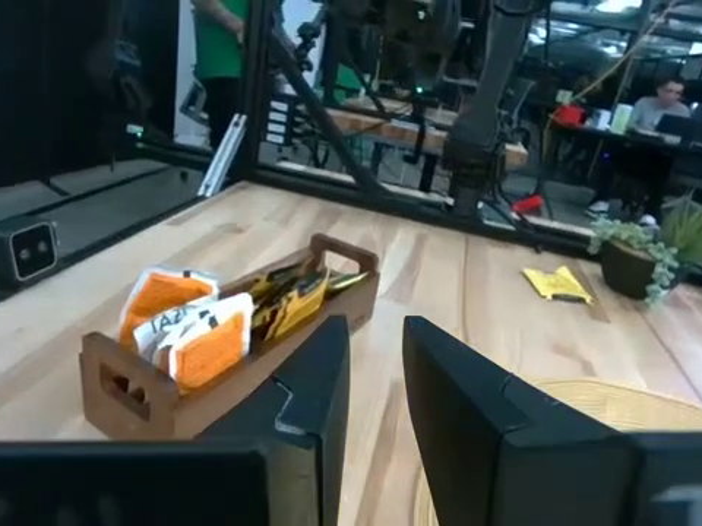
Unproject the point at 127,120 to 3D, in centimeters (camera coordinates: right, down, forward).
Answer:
(-39.8, -25.5, 83.3)

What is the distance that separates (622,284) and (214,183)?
57.7 centimetres

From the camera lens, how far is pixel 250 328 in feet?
1.003

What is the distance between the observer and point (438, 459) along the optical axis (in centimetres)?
8.4

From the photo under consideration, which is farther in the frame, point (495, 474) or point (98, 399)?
point (98, 399)

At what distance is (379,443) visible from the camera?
1.020 feet

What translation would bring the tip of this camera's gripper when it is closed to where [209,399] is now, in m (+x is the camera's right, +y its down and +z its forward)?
(-0.085, 0.057, 0.150)

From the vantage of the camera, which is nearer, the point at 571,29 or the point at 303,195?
the point at 303,195

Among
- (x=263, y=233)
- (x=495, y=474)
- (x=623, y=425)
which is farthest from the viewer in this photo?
(x=263, y=233)

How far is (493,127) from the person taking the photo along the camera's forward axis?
0.670 m

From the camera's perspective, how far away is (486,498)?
0.214 feet

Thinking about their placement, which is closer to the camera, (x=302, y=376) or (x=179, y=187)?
(x=302, y=376)

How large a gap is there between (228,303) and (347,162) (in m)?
0.509

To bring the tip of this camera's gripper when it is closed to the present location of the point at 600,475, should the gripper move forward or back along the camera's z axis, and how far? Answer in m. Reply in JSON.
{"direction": "back", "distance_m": 0.067}

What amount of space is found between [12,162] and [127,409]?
3.289 m

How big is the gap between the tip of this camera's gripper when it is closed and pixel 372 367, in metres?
0.284

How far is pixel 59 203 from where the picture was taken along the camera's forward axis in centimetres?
280.0

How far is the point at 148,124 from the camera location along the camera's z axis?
2.827 feet

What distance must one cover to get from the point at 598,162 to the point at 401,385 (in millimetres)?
4224

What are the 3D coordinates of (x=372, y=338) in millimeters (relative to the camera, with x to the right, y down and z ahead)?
(19, 67, 424)

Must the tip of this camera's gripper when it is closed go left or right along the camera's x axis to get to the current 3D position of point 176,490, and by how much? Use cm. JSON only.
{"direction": "left", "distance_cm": 2.0}

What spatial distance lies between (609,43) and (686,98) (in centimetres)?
74.7

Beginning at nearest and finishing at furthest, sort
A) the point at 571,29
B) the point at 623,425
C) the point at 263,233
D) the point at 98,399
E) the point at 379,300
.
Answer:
the point at 98,399, the point at 623,425, the point at 379,300, the point at 263,233, the point at 571,29

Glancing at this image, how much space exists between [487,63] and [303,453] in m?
0.705

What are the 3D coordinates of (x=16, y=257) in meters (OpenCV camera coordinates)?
(-0.275, -0.004, 0.380)

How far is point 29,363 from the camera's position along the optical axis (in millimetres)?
321

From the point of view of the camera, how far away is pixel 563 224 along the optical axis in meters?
0.782
